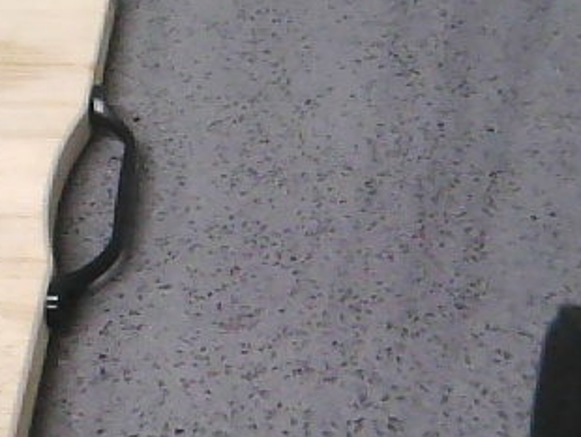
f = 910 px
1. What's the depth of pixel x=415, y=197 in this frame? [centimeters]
Approximately 35.4 cm.
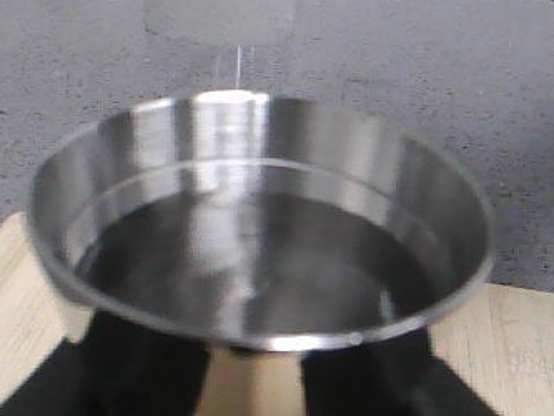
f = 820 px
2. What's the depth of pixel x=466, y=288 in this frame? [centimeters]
Approximately 8.4 cm.
